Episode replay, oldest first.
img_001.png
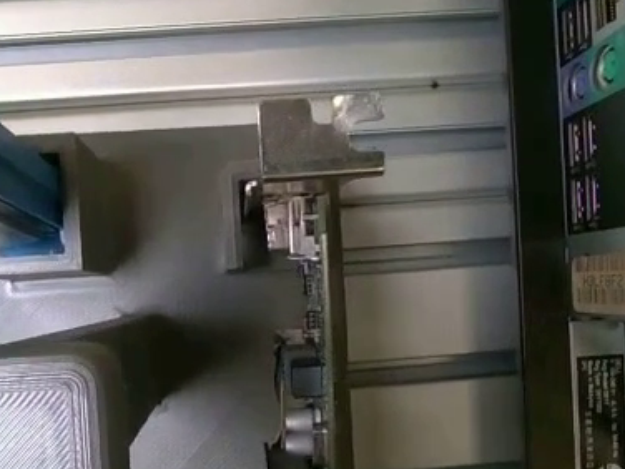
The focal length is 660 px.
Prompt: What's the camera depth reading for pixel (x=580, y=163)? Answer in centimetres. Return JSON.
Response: {"value_cm": 21.5}

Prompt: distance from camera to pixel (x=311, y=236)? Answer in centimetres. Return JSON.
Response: {"value_cm": 14.6}

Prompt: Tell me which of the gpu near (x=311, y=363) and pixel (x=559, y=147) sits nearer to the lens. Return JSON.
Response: {"value": "gpu near (x=311, y=363)"}

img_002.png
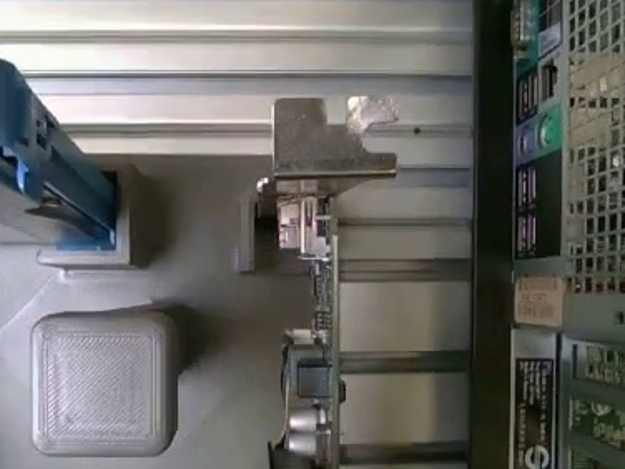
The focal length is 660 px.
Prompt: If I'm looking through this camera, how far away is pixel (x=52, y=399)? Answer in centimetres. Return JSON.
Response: {"value_cm": 12.4}

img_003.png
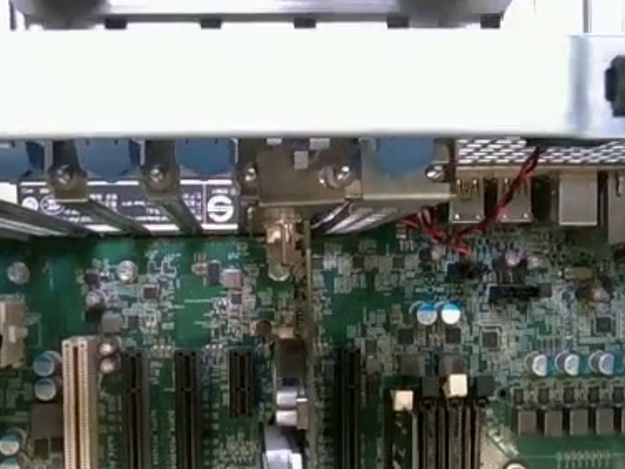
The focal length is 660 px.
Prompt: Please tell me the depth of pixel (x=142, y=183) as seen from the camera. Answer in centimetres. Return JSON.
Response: {"value_cm": 14.3}

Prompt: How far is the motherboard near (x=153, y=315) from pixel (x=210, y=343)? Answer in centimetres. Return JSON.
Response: {"value_cm": 2.4}

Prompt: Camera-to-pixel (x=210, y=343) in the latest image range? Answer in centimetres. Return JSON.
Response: {"value_cm": 24.8}

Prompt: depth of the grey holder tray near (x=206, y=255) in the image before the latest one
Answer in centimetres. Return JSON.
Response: {"value_cm": 27.1}

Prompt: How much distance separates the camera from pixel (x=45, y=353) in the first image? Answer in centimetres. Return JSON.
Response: {"value_cm": 7.8}

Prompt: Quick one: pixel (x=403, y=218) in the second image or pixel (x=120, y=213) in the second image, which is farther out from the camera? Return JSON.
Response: {"value": "pixel (x=403, y=218) in the second image"}

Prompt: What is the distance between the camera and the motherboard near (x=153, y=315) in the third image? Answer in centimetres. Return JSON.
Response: {"value_cm": 24.7}

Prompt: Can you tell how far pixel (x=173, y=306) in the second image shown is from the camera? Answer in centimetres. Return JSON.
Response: {"value_cm": 26.7}

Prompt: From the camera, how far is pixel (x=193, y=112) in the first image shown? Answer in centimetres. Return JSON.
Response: {"value_cm": 22.9}

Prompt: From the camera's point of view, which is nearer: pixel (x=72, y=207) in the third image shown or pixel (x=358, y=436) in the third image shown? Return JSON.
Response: {"value": "pixel (x=72, y=207) in the third image shown"}

